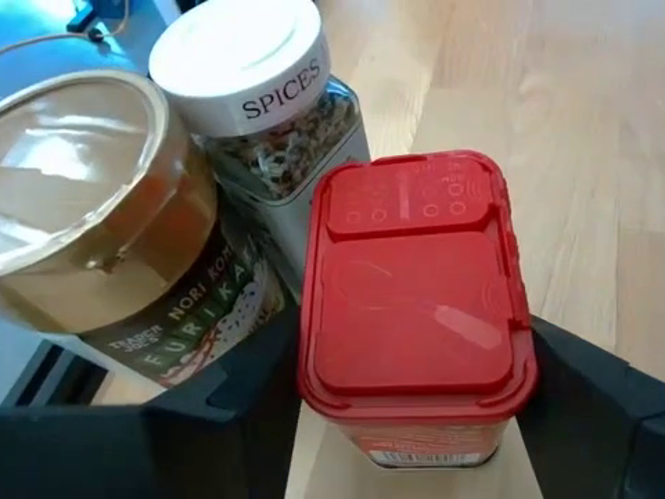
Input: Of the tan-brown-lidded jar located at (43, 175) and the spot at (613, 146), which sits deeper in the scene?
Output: The spot at (613, 146).
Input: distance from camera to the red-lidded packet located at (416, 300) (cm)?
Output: 9.4 centimeters.
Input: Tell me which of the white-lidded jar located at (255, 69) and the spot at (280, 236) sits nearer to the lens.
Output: The white-lidded jar located at (255, 69).
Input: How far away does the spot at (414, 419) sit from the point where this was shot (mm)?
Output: 85 millimeters.
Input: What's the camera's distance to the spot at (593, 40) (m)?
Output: 0.239 meters.
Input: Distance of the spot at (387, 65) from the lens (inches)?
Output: 10.4 inches.
